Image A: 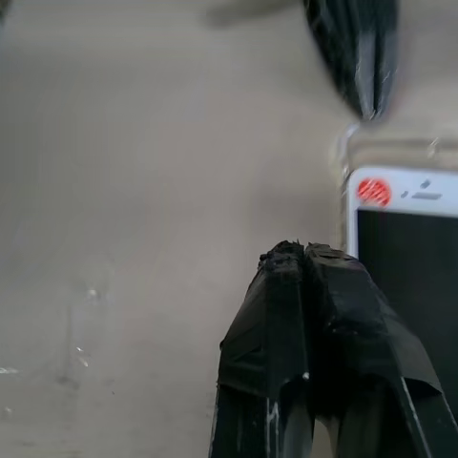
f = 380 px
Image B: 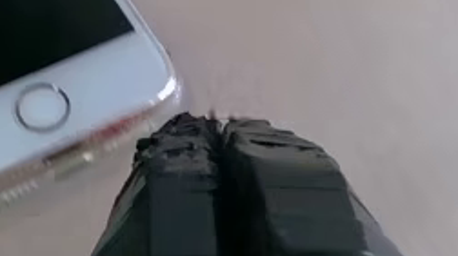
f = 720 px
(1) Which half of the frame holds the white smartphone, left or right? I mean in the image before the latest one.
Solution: Right
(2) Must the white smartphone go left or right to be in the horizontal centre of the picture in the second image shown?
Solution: Right
